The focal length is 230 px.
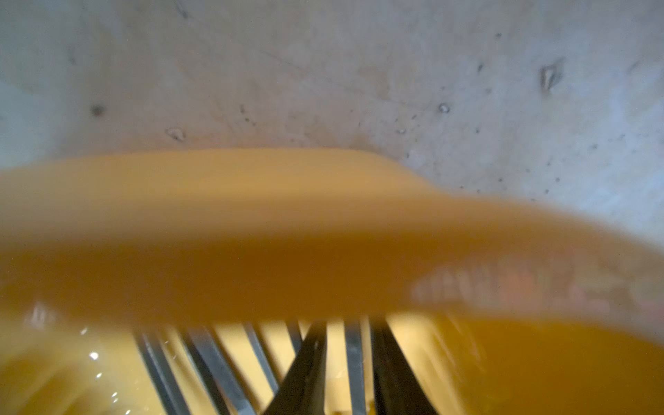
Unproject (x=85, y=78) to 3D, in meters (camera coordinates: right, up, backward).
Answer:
(-0.066, 0.030, -0.060)

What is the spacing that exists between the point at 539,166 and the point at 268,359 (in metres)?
0.132

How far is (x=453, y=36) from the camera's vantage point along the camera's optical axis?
0.067 m

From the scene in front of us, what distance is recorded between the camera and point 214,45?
0.061 m

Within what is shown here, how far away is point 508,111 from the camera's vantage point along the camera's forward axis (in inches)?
3.04

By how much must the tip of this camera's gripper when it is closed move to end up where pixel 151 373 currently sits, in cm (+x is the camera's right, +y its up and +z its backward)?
(-8.1, -1.7, -0.3)

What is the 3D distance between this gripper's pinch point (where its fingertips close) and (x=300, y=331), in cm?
1.7

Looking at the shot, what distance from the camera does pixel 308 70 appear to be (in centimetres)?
6.5

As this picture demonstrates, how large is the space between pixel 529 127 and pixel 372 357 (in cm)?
9.0

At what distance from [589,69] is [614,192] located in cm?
5.3

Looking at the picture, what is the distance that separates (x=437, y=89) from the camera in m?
0.072

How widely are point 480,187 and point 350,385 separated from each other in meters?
0.105

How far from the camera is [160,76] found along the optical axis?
0.202 feet

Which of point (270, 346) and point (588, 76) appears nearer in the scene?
point (588, 76)

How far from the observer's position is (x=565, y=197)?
0.094 meters

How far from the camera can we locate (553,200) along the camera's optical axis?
94 mm

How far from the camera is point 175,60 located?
0.199 ft

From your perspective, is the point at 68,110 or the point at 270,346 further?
the point at 270,346

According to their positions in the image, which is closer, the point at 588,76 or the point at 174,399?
the point at 588,76

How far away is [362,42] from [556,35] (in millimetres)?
60

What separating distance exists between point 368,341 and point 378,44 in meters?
0.101

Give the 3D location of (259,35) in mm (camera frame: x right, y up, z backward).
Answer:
(-22, 41, -61)

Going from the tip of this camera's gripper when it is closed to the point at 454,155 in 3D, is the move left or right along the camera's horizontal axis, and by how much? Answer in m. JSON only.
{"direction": "right", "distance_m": 0.039}

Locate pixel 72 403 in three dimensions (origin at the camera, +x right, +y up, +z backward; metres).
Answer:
(-0.114, -0.079, -0.099)

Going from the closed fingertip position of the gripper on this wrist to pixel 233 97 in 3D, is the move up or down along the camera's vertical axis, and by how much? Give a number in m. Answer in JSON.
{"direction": "up", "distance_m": 0.078}
